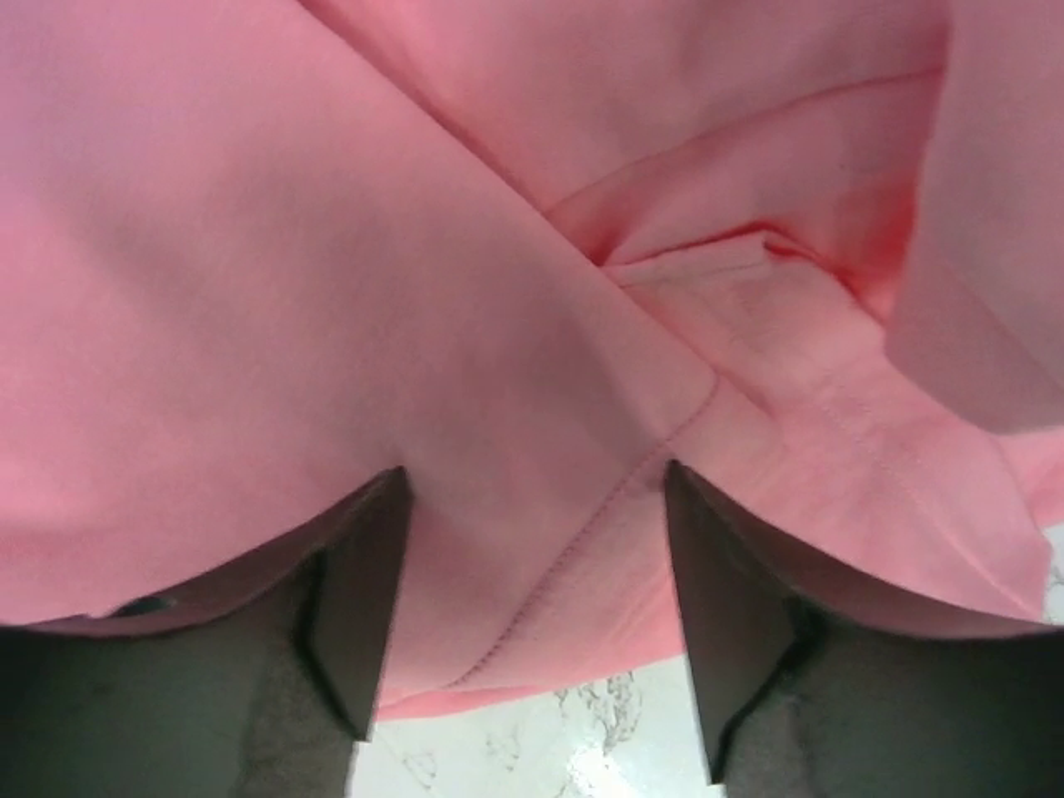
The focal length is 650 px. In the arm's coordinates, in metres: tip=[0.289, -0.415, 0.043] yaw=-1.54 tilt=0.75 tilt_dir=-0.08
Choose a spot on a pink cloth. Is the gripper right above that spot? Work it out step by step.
Pink cloth: pixel (522, 250)
Spot straight below the gripper: (534, 482)
Gap right in the image: about -0.002 m
Gap up in the image: about 0.051 m
Image right, in the arm's axes = (cos(yaw), sin(yaw)) = (cos(-1.54), sin(-1.54)) = (0.031, -1.000)
Image up, in the arm's axes = (-sin(yaw), cos(yaw)) = (1.000, 0.031)
Move = gap right * image right + gap up * image up = -0.002 * (0.031, -1.000) + 0.051 * (1.000, 0.031) = (0.051, 0.004) m
New position = tip + move = (0.289, -0.415) + (0.051, 0.004) = (0.340, -0.411) m
Distance to move = sqrt(0.051^2 + 0.004^2) = 0.051 m
Lined up (within 0.02 m)? 0.051 >= 0.02, so no
